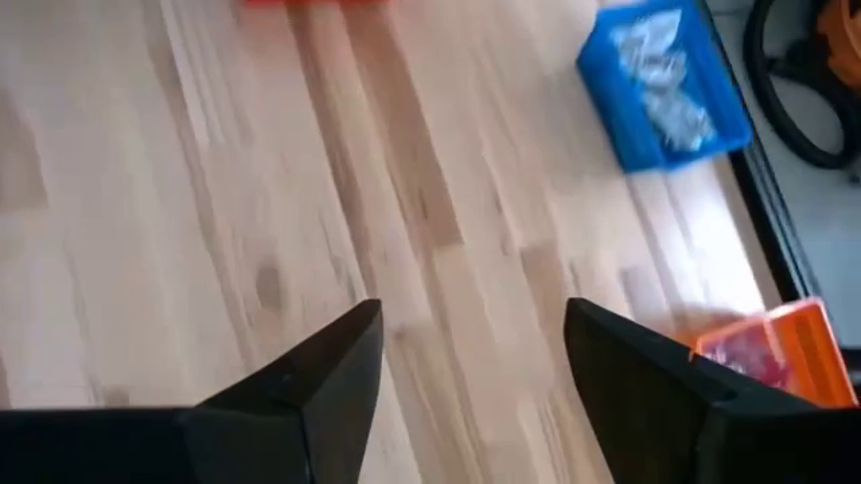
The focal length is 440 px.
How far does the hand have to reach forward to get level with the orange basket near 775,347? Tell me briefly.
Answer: 26.0 cm more.
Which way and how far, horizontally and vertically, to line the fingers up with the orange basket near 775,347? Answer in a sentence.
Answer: Jog 31.4 cm to the right and 18.7 cm down.
